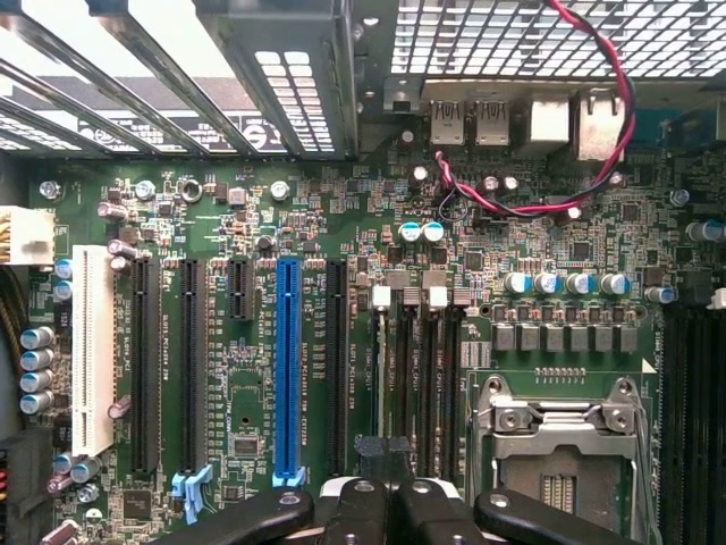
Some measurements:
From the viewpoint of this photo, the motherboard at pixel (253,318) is 19 centimetres away.
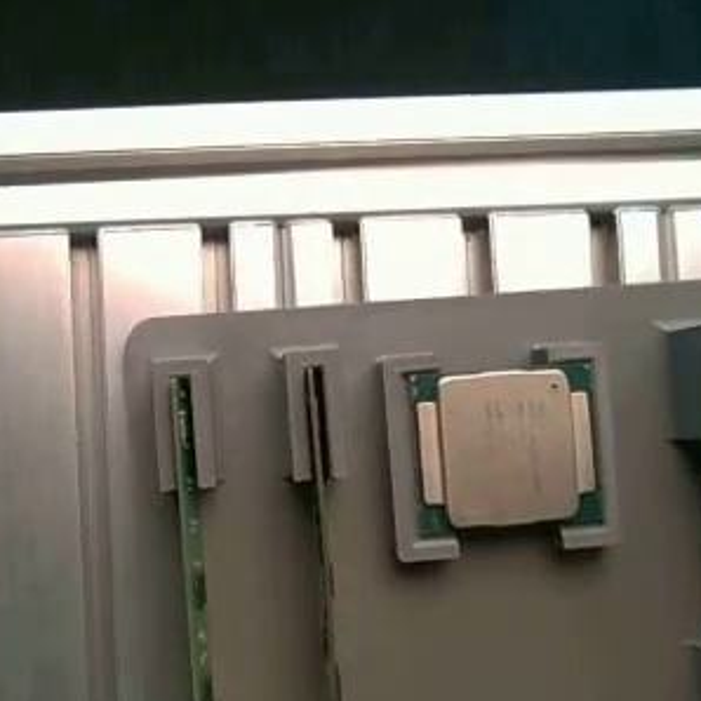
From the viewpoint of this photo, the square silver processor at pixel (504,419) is 26 centimetres away.
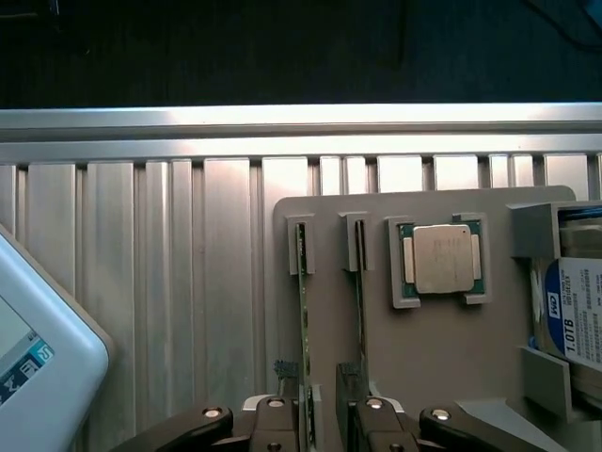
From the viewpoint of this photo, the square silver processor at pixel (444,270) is 23 centimetres away.
